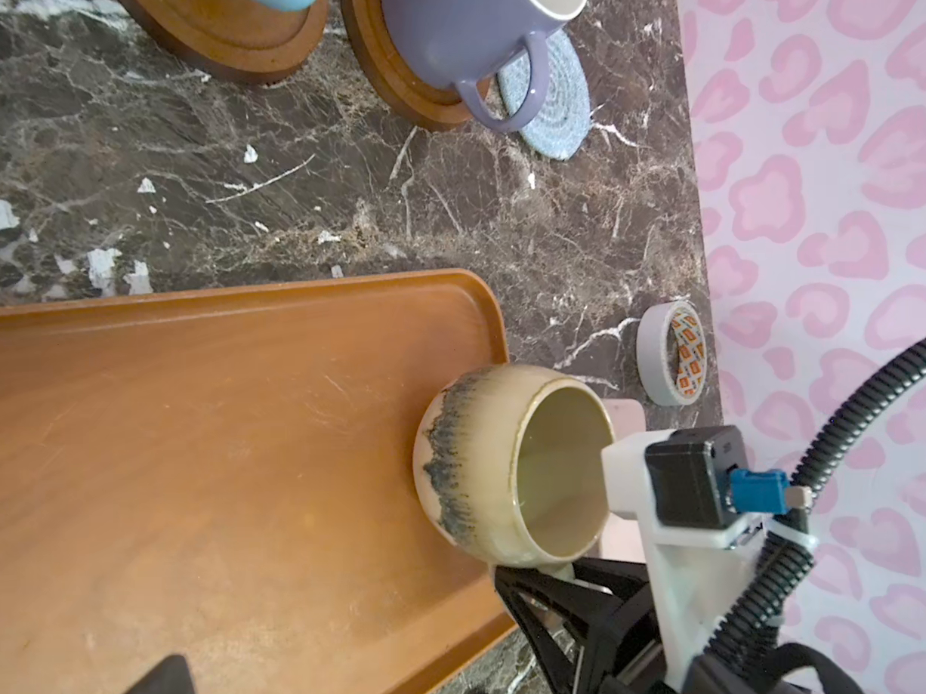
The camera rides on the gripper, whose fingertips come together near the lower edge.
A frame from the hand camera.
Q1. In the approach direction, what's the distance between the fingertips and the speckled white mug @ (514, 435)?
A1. Around 0.139 m

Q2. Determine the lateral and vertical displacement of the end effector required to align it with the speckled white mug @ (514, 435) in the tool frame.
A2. Right by 0.040 m and down by 0.033 m

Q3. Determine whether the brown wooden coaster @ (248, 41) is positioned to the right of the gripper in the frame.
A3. No

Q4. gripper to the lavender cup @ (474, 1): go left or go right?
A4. Right

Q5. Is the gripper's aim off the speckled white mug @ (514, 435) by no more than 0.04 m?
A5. No

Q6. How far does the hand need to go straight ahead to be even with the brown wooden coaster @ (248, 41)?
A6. Around 0.227 m

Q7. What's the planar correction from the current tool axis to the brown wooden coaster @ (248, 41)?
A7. Left by 0.085 m and up by 0.120 m

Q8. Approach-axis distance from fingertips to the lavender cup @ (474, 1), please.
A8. Around 0.246 m

